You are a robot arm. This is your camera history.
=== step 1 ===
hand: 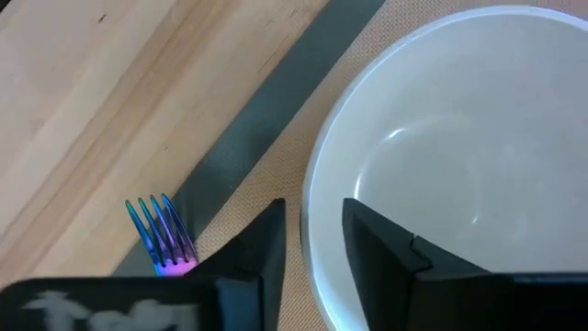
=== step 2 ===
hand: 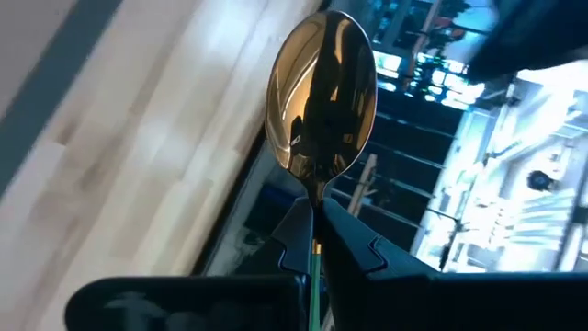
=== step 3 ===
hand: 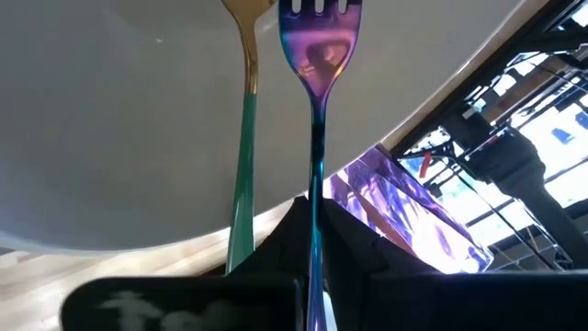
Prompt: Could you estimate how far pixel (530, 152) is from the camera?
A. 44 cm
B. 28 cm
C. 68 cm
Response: A. 44 cm

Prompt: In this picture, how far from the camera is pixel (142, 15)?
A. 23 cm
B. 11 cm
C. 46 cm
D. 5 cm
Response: B. 11 cm

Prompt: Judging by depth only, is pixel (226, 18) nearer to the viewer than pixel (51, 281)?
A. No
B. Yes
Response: B. Yes

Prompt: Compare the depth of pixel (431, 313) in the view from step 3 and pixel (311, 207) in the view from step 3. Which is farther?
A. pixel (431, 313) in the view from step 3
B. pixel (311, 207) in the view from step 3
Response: B. pixel (311, 207) in the view from step 3

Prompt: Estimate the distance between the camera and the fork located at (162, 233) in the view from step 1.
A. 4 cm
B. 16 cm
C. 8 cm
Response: B. 16 cm

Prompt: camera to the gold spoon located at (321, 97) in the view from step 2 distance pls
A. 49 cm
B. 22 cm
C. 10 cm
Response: C. 10 cm

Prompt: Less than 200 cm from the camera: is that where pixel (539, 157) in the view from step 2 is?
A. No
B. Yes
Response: A. No

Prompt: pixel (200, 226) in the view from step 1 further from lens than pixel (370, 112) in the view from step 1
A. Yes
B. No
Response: A. Yes

